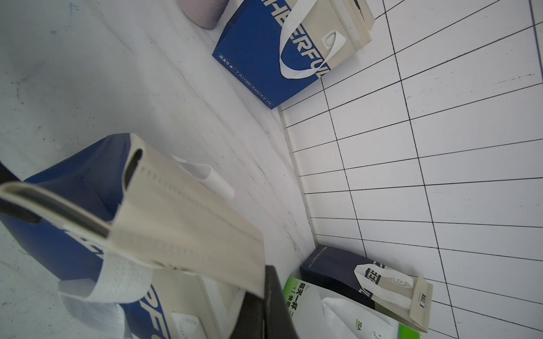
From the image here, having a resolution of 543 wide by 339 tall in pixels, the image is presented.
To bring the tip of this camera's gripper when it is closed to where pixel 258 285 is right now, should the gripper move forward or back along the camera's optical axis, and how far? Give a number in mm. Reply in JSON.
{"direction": "back", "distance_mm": 17}

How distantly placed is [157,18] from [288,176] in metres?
0.454

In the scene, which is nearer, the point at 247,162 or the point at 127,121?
the point at 127,121

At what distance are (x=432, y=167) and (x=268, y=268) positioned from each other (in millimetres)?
466

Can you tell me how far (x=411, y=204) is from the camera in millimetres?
436

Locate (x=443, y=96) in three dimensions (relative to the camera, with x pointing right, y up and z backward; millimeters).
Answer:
(340, 128, -357)

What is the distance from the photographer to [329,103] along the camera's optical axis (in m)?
0.505

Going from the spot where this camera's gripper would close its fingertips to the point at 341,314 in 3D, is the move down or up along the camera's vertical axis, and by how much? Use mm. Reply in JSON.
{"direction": "down", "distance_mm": 217}

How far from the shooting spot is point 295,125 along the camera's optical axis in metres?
0.594

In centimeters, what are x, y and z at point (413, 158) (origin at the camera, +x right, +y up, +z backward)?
(32.7, 2.2, -41.3)

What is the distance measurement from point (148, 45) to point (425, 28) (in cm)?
51.7

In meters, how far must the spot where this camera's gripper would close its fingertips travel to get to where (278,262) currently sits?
0.434

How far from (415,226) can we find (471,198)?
11.5cm

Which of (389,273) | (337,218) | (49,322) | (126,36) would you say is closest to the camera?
(49,322)

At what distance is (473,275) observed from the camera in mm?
393

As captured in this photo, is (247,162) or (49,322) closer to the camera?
(49,322)

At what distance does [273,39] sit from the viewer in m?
0.376

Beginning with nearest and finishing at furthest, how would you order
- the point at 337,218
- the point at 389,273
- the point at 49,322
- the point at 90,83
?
the point at 49,322 < the point at 90,83 < the point at 389,273 < the point at 337,218

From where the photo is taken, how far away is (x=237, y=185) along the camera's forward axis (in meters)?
0.439

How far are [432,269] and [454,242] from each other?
0.083m

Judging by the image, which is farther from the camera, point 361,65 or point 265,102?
point 265,102

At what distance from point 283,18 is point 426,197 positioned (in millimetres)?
453

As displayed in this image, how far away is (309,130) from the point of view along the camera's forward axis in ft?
1.854

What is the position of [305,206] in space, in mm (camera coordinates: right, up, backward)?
(137, -115, -623)

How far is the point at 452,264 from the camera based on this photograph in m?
0.411

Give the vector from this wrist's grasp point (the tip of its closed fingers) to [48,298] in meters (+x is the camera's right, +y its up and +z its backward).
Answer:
(-0.263, -0.097, -0.135)

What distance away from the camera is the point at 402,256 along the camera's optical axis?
0.476 m
